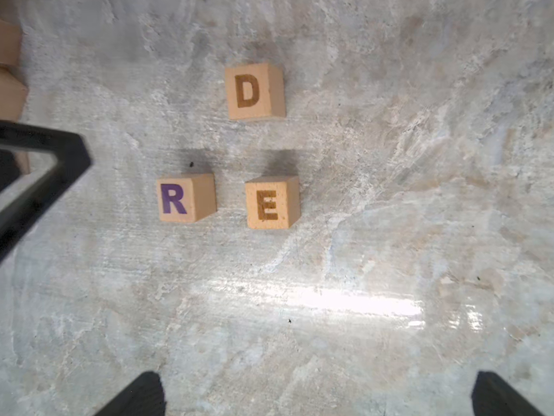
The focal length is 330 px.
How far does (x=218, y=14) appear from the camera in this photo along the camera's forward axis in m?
0.235

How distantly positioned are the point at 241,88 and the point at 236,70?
0.035ft

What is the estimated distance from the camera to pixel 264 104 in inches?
8.07

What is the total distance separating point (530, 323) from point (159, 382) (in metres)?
0.228

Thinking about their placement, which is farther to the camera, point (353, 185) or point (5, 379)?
point (5, 379)

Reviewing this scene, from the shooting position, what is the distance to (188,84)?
25.4cm

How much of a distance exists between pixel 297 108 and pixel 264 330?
16.6 cm

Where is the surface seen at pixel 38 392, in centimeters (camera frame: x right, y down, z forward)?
(-24.2, 17.8, 38.1)

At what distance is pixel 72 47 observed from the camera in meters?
0.282

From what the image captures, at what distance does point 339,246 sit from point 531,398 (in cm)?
16.9

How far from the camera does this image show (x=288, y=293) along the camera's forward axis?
25.8cm

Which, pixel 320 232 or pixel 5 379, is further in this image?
pixel 5 379

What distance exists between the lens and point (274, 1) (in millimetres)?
220

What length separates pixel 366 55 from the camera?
8.07 inches

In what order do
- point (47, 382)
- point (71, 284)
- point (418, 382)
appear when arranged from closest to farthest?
point (418, 382), point (71, 284), point (47, 382)

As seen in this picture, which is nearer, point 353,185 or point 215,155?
point 353,185

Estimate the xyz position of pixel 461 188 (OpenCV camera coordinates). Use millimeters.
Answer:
(122, -12, 199)

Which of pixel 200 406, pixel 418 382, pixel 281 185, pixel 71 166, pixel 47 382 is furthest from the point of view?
pixel 47 382

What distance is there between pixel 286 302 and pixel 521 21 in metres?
0.236

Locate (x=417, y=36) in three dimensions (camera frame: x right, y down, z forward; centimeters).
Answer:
(8.8, -10.1, 19.2)

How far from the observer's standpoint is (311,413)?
0.272 metres

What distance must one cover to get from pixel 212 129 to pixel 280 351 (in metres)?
0.173

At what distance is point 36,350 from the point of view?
1.210ft
